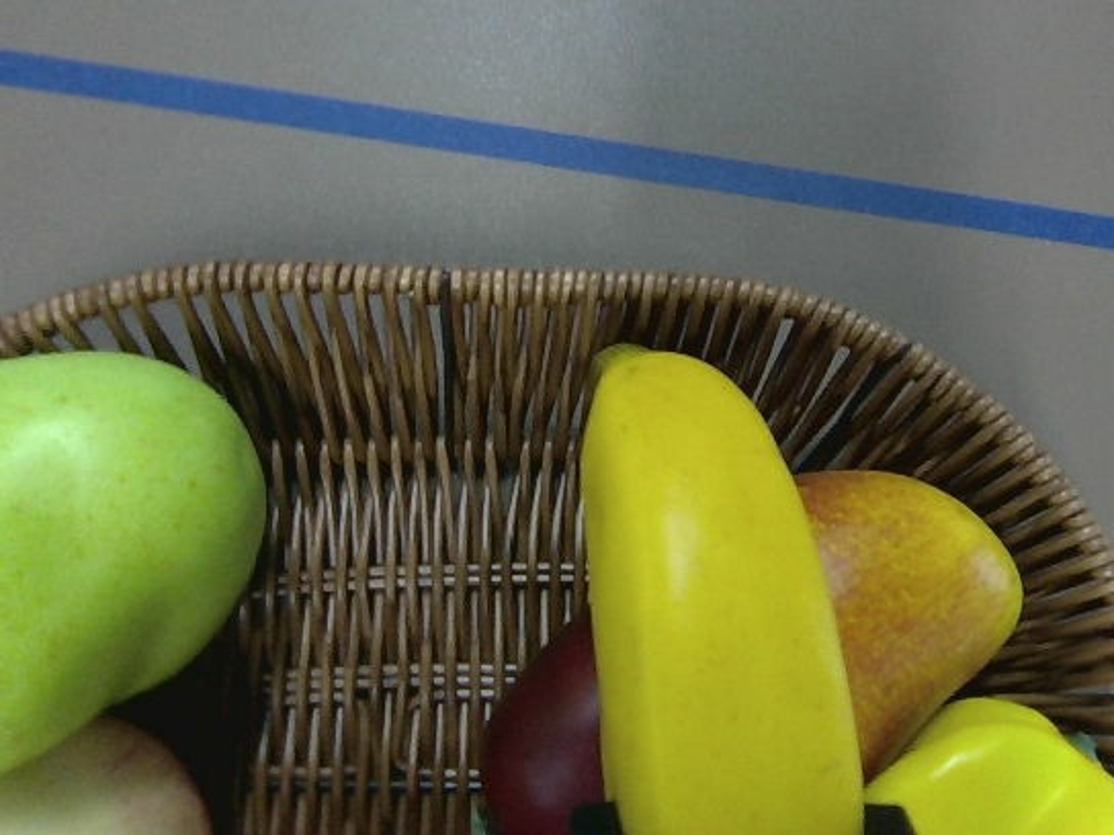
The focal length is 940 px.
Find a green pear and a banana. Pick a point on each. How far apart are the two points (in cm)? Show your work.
Green pear: at (130, 465), depth ≈ 16.8 cm
Banana: at (725, 696), depth ≈ 14.9 cm
Difference across the image ≈ 11.0 cm
Depth difference = 16.8 - 14.9 = 1.9 cm
Distance = √(difference across the image² + depth difference²) = √(11.0² + 1.9²) = 11.2 cm
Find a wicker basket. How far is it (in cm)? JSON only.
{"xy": [412, 396], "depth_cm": 23.3}
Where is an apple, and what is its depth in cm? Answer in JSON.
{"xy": [111, 782], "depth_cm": 17.6}
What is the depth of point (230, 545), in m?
0.184
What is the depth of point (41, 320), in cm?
20.2
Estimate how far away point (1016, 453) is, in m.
0.224
